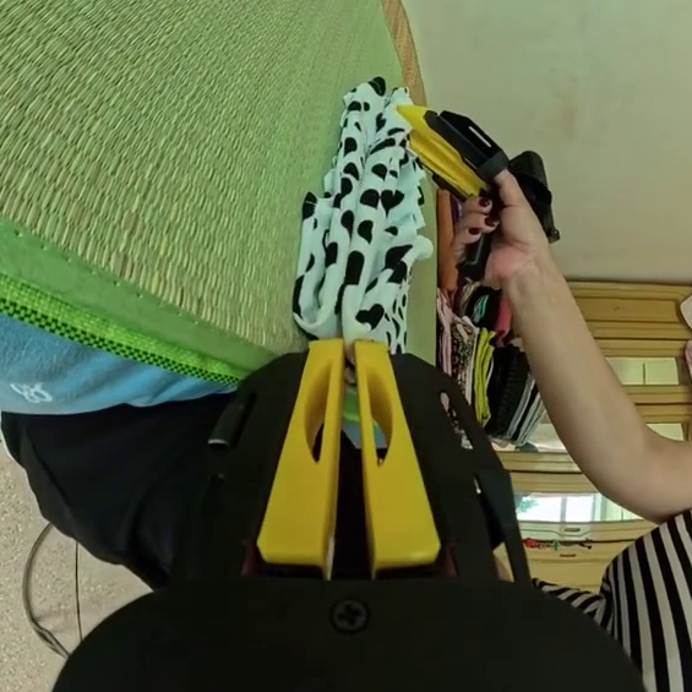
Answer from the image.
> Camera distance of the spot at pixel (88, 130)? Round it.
13 cm
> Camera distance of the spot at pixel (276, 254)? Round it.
31 cm
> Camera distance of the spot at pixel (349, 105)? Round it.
50 cm
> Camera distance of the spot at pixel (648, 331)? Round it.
246 cm
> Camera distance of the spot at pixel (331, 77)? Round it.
46 cm
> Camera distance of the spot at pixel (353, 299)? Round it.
32 cm
